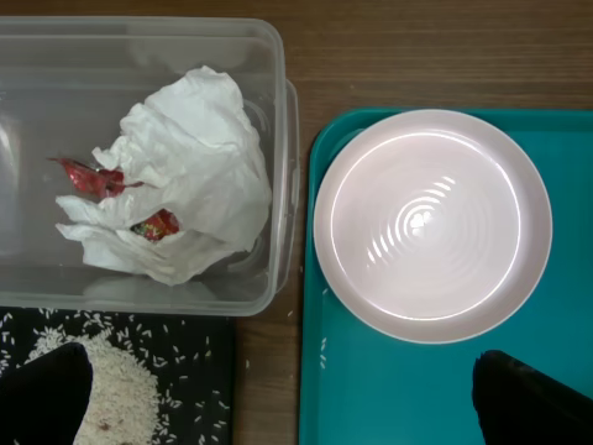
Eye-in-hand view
In the approach direction, what's the distance between the fingertips and the white napkin seen at (185,150)? Reply in plain English.
Answer: Roughly 0.246 m ahead of the tips.
Along the viewing direction, how far away is the white plate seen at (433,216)? Reply in plain English.
Answer: Somewhere near 0.332 m.
Right or left: which way to slide the gripper toward the white plate? Reply in plain English.
Answer: Right!
am i left of the white napkin seen at (185,150)
Answer: No
